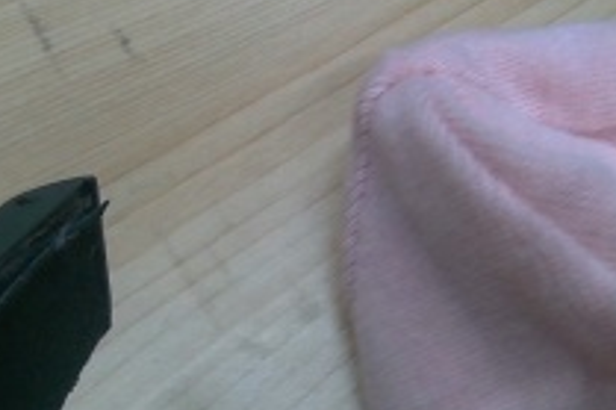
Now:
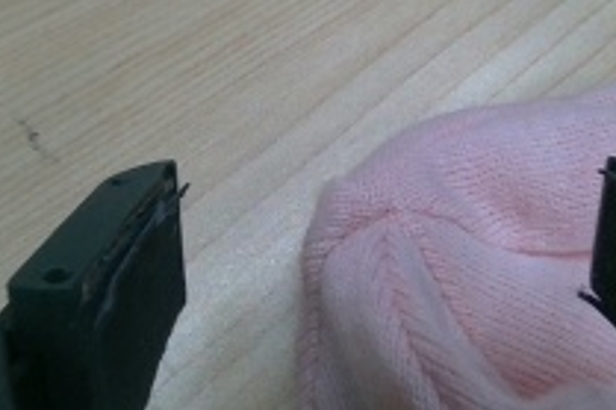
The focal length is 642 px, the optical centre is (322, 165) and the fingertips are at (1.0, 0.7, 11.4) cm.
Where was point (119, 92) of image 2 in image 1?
[200, 16]
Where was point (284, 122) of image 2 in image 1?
[337, 47]
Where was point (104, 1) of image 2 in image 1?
out of view
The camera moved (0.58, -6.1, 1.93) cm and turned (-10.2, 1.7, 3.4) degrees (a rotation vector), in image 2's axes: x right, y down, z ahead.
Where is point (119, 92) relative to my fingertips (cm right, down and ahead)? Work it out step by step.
In image 1: (200, 16)
Lens distortion: small
Corrected for the turn = (200, 16) rotated by (10.2, -1.7, -3.4) degrees = (159, -104)
Disparity in y = -104 - 92 = -196 px
Pixels from centre = -104 - 165 = -269 px
Depth = (focal length * move down - pixels from centre * move ahead) / disparity = (642 * (-6.1) - (-269) * 1.93) / (-196) = (-3916.2 - (-519.17)) / (-196) = -3397.03 / (-196) = 17.3 cm
Right of the camera = (x - centre x) * depth / focal length = (119 - 322) * 17.3 / 642 = -5.5 cm
Down from the camera = (y - centre y) * depth / focal length = (92 - 165) * 17.3 / 642 = -2.0 cm
Offset = (right, down, depth) - fingertips = (-5.5, -2.0, 17.3) - (1.0, 0.7, 11.4) = (-6.5, -2.7, 5.9) cm
Would closing now pinch that exact spot? no
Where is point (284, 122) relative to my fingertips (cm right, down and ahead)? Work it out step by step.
In image 1: (337, 47)
Lens distortion: small
Corrected for the turn = (337, 47) rotated by (10.2, -1.7, -3.4) degrees = (307, -77)
Disparity in y = -77 - 122 = -199 px
Pixels from centre = -77 - 165 = -242 px
Depth = (focal length * move down - pixels from centre * move ahead) / disparity = (642 * (-6.1) - (-242) * 1.93) / (-199) = (-3916.2 - (-467.06)) / (-199) = -3449.14 / (-199) = 17.3 cm
Right of the camera = (x - centre x) * depth / focal length = (284 - 322) * 17.3 / 642 = -1.0 cm
Down from the camera = (y - centre y) * depth / focal length = (122 - 165) * 17.3 / 642 = -1.2 cm
Offset = (right, down, depth) - fingertips = (-1.0, -1.2, 17.3) - (1.0, 0.7, 11.4) = (-2.0, -1.9, 5.9) cm
Would closing now pinch that exact spot? no
